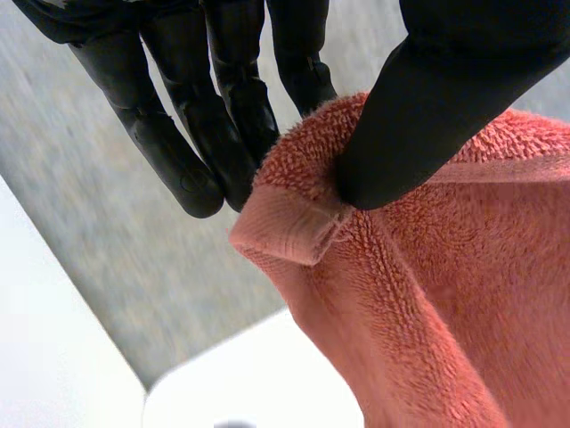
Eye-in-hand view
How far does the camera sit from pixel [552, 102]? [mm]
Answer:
785 mm
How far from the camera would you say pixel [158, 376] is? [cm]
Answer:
67.2 cm
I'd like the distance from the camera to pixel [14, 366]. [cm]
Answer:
44.2 cm
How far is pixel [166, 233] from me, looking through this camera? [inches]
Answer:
24.8 in
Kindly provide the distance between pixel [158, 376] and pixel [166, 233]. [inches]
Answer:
11.2 in
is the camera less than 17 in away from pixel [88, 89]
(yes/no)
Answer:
no
